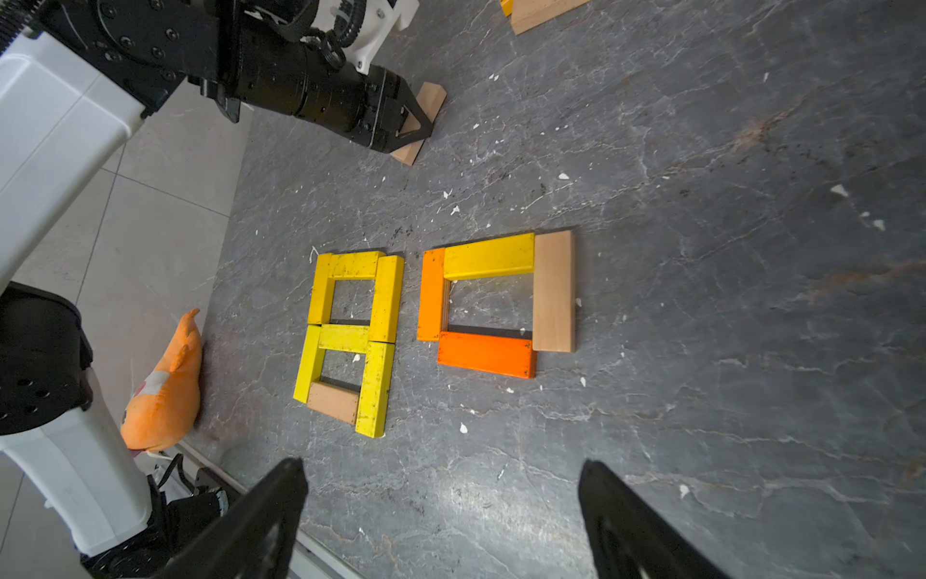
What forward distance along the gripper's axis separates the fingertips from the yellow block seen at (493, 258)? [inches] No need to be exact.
8
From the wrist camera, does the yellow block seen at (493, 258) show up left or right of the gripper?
right
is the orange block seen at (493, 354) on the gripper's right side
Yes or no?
Yes
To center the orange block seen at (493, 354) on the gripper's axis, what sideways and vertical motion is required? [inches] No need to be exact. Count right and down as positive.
(1, 3)
